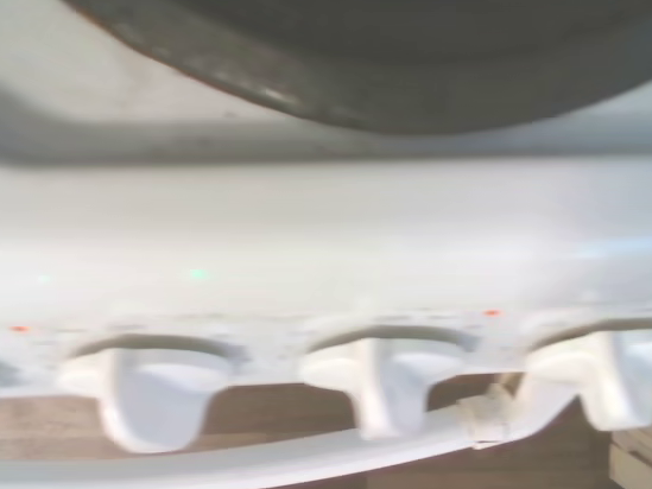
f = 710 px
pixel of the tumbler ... not in the image
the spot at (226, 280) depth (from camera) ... 16 cm
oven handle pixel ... (221, 471)
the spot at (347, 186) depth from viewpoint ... 15 cm
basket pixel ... not visible
